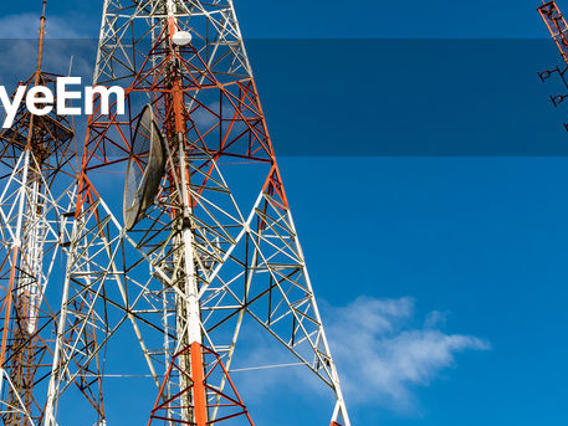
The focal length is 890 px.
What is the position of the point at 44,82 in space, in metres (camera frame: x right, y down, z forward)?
(-9.78, -5.26, 35.08)

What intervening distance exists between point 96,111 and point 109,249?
4.61 meters

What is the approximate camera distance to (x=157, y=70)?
82.6 feet

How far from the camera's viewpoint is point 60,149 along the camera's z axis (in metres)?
35.7

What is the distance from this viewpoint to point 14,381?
30186mm

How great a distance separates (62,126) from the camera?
35.7 meters

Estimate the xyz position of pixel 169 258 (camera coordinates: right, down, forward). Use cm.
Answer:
(-284, 110, 2194)

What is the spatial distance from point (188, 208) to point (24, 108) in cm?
1480

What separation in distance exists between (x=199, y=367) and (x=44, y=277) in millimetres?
15237

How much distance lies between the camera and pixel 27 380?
3027 cm

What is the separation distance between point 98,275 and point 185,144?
4.07m

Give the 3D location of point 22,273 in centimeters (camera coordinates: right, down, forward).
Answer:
(-958, 224, 3222)

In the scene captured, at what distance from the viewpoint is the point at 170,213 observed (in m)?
22.5

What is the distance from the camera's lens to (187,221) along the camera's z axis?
862 inches

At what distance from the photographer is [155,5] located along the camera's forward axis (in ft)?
87.8

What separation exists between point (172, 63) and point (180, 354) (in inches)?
342

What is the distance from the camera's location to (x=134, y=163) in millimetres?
24184
